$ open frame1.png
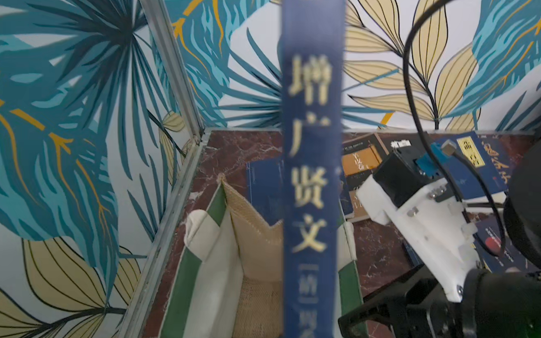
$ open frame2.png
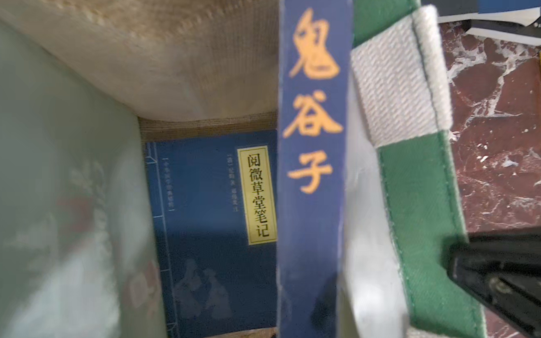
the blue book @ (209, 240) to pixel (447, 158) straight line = 242mm
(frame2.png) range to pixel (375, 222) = 119mm
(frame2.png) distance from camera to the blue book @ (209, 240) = 287mm
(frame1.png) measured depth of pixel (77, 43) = 432mm
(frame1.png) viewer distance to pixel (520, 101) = 652mm
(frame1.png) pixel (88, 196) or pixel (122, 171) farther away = pixel (122, 171)
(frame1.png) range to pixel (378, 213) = 186mm
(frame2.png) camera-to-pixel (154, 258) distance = 275mm
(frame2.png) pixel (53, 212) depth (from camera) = 154mm
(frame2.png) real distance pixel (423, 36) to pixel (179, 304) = 291mm
